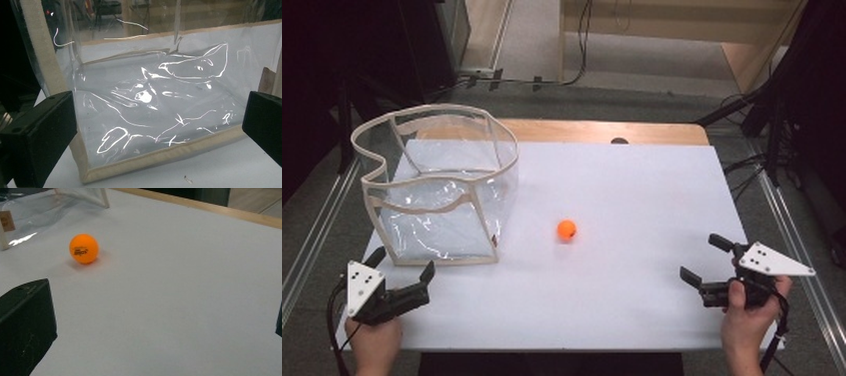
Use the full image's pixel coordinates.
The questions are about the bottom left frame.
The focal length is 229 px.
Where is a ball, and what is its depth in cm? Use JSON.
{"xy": [84, 248], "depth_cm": 30.3}
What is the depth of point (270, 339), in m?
0.210
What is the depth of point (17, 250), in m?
0.369
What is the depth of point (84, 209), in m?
0.500
